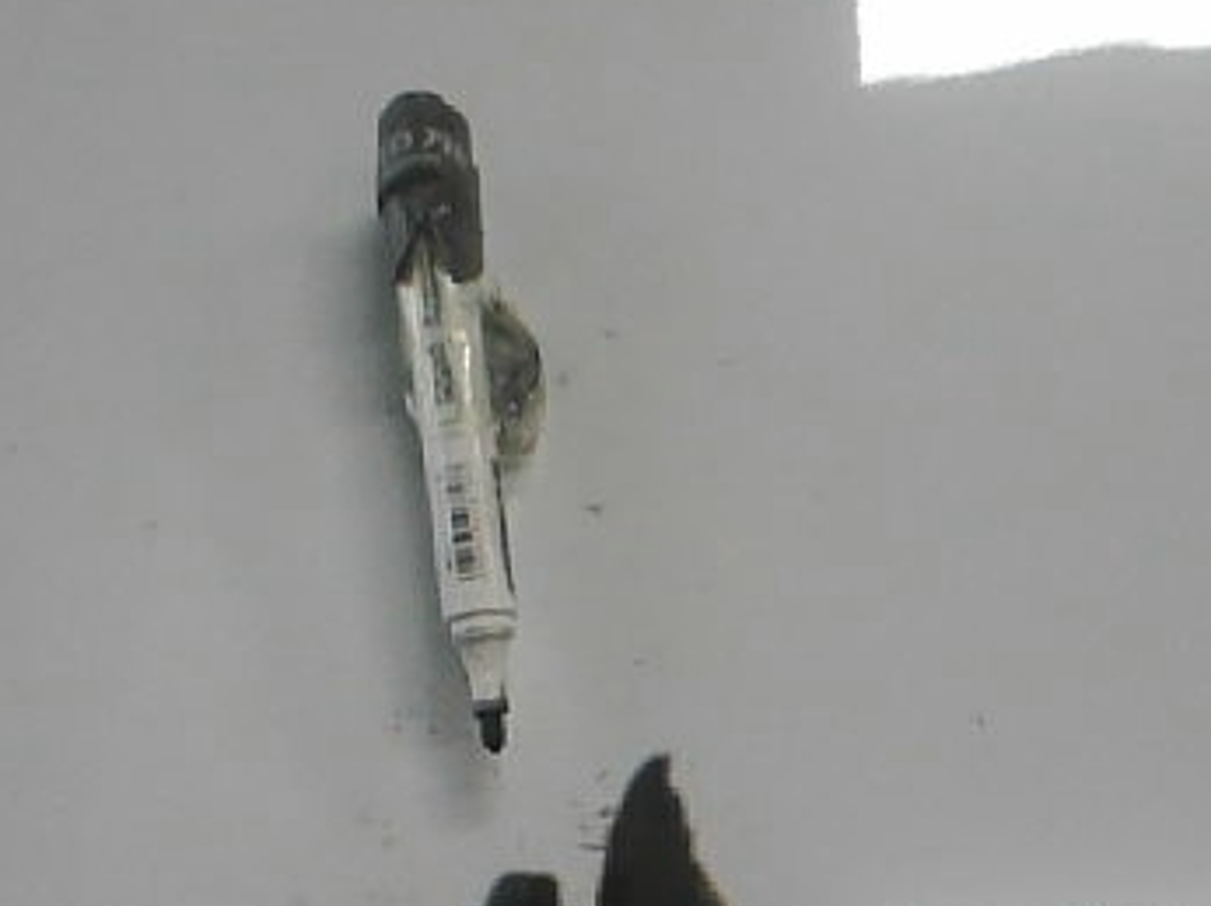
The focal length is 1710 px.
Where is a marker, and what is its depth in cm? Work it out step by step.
Position in the image: (453, 470)
Opposite edges: (431, 96), (512, 646)
Size in pixels = √((512 - 431)² + (646 - 96)²) = 556 px
Physical size ≈ 11.2 cm
Depth = focal length · physical size / size in pixels = 1710 · 11.2 / 556 = 34.4 cm
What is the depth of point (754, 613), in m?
0.35
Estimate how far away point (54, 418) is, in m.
0.38
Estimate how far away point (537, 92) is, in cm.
38.9
